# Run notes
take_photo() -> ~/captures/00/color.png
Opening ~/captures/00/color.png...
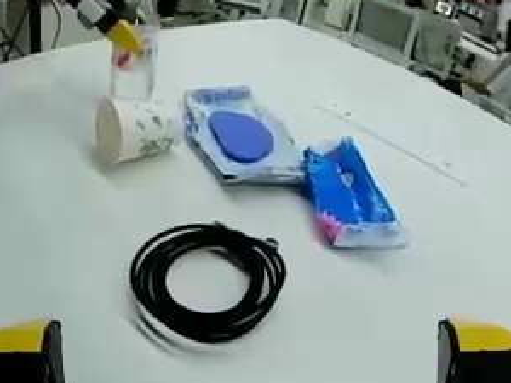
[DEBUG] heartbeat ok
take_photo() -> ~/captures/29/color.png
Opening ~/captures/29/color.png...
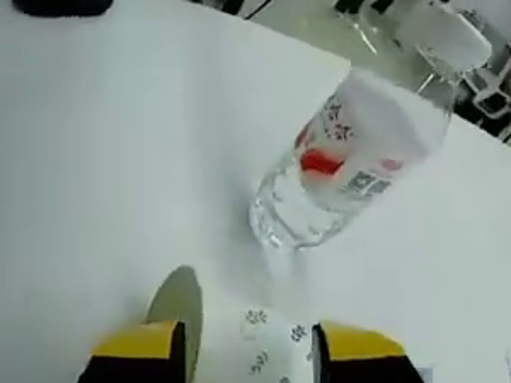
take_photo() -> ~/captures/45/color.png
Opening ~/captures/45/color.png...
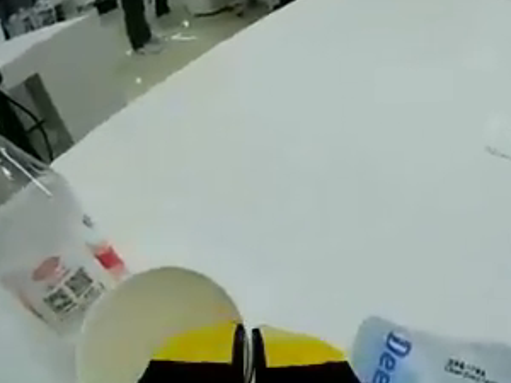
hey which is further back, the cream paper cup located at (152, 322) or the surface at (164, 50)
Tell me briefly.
The surface at (164, 50) is the more distant one.
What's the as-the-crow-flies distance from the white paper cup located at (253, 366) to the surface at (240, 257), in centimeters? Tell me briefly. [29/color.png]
They're about 6.9 centimetres apart.
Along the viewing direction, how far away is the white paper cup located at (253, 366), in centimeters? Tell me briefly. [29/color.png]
18.4 centimetres.
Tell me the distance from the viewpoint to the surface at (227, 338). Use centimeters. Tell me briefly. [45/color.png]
Its depth is about 9.8 centimetres.
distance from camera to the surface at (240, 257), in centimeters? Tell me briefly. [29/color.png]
Approximately 22.4 centimetres.
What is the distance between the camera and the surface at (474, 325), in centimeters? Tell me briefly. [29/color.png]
The depth is 30.1 centimetres.
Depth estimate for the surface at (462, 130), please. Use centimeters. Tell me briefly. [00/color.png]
Close to 72.7 centimetres.
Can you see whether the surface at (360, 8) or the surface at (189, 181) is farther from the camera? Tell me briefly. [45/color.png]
Probably the surface at (360, 8).
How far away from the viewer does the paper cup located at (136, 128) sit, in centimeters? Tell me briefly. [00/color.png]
Somewhere near 34.5 centimetres.
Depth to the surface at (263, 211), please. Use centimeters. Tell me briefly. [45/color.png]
27.8 centimetres, roughly.
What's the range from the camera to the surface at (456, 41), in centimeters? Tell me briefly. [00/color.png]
It's 248.4 centimetres away.
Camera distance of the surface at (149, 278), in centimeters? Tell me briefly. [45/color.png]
Approximately 13.7 centimetres.
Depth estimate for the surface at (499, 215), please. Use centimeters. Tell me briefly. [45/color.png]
I'd estimate 21.6 centimetres.
